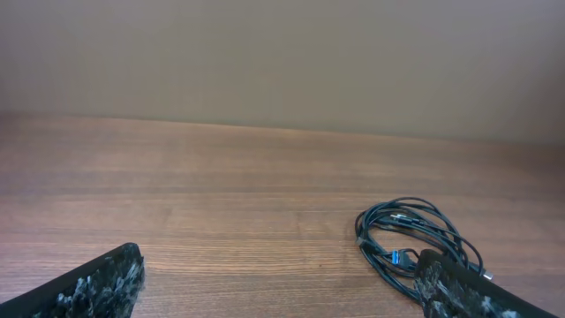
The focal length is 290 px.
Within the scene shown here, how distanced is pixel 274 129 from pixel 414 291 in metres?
0.414

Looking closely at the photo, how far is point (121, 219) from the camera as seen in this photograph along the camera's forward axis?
34.0cm

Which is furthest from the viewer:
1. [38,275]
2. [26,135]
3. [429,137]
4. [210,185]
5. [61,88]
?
[429,137]

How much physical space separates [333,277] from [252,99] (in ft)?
1.348

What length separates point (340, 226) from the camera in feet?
1.226

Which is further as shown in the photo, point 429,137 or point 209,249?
point 429,137

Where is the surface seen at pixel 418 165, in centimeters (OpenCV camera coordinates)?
(26.1, 1.1, 55.2)

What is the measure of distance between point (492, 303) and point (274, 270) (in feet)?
0.852

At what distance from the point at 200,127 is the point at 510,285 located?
545 mm

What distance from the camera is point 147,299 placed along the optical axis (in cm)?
25.8

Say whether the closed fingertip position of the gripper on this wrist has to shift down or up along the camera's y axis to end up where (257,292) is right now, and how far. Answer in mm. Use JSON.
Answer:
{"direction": "down", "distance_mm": 95}

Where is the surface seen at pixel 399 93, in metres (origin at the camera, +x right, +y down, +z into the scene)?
(0.257, -0.147, 0.629)

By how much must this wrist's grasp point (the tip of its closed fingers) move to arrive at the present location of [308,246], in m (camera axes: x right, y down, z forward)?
(0.031, 0.068, 0.242)

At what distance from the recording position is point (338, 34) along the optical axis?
0.555 m

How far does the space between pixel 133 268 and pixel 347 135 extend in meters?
0.586

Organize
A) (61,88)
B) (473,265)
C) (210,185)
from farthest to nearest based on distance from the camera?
1. (61,88)
2. (210,185)
3. (473,265)

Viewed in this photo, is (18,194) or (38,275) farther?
(18,194)

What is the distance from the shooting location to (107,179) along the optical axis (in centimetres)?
40.3

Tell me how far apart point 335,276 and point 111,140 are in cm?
43.9

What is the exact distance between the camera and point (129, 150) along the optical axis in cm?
47.9

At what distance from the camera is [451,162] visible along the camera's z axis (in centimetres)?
58.1

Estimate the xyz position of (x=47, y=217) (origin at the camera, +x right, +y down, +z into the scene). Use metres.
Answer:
(-0.273, 0.067, 0.328)

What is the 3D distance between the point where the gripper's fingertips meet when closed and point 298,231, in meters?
0.268

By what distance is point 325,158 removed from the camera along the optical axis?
21.03 inches

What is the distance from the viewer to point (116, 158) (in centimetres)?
45.3

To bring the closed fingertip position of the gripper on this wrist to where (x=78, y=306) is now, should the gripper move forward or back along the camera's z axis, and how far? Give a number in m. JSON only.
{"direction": "back", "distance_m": 0.029}

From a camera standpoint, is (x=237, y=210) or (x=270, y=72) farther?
(x=270, y=72)
